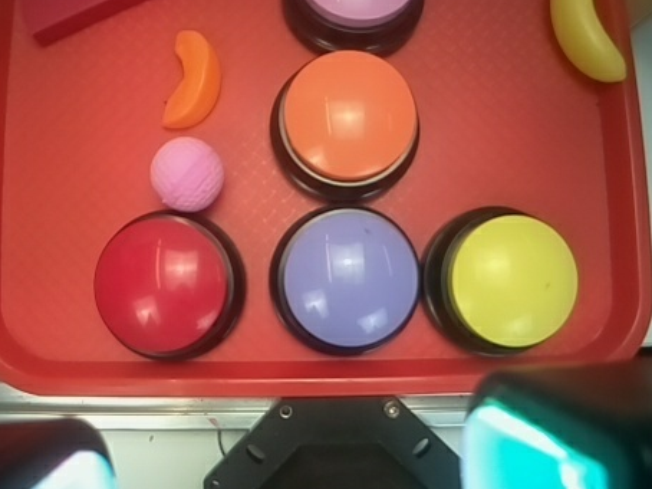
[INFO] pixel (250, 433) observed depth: 259 mm
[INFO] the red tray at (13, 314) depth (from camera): 268 mm
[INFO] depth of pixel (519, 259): 254 mm
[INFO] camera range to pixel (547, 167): 300 mm
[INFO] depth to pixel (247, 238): 282 mm
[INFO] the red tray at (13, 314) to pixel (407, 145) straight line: 251 mm
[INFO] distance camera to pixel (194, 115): 278 mm
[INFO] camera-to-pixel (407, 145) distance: 262 mm
